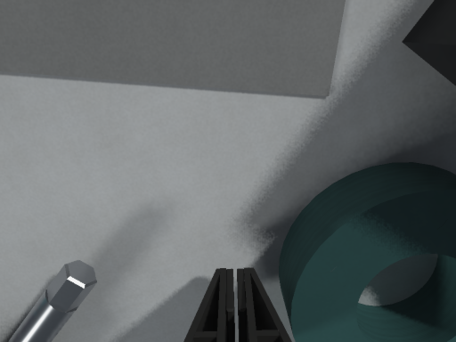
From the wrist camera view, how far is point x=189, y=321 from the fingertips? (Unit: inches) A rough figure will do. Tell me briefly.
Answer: Estimated at 1 inch.
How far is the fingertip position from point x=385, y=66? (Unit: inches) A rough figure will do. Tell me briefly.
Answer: roughly 3 inches
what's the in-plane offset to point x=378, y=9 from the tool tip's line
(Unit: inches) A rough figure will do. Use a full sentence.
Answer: The move is 1 inch to the right and 3 inches up.
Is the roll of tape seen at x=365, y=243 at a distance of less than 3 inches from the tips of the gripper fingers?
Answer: Yes.
